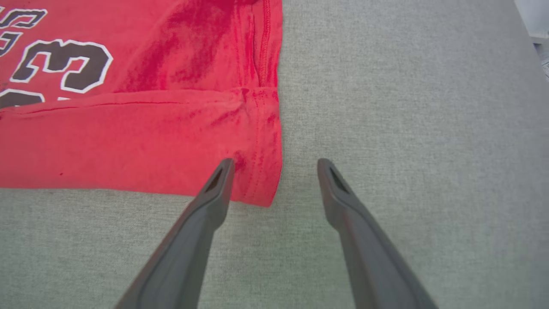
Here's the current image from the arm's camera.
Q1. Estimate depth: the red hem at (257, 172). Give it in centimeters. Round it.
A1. 14 centimeters, roughly.

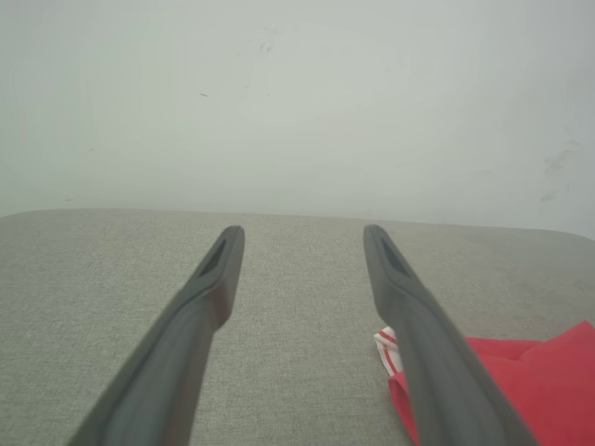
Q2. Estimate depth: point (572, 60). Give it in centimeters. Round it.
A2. 59 centimeters, roughly.

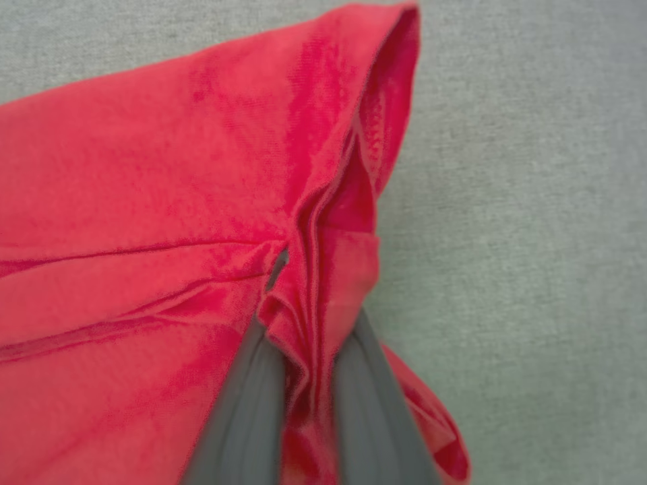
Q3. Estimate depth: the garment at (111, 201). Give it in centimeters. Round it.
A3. 11 centimeters, roughly.

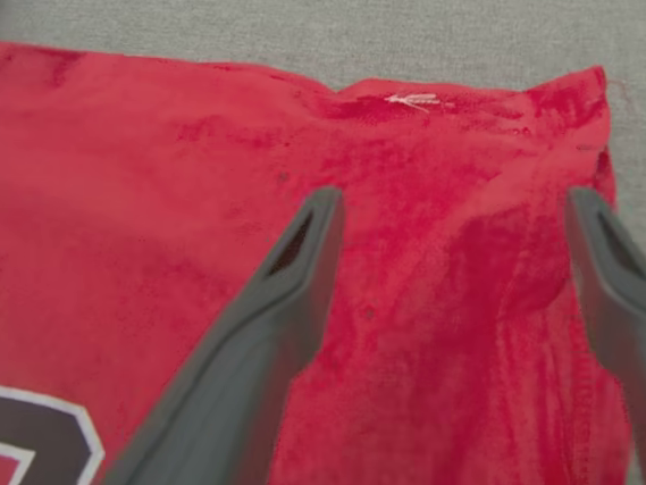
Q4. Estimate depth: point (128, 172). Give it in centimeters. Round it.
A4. 22 centimeters, roughly.

